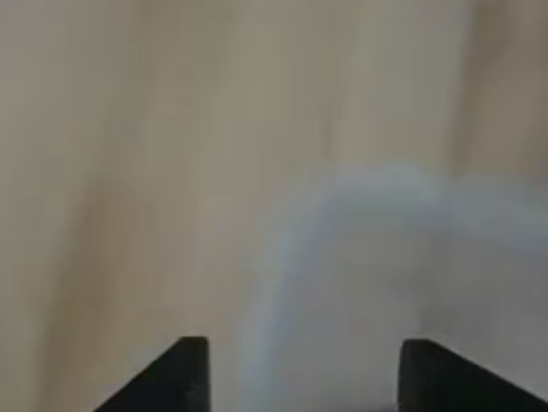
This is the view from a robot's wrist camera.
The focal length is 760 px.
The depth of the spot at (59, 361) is 0.276 m.
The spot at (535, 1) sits 0.316 m from the camera.
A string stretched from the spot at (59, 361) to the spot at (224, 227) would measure 0.079 m.
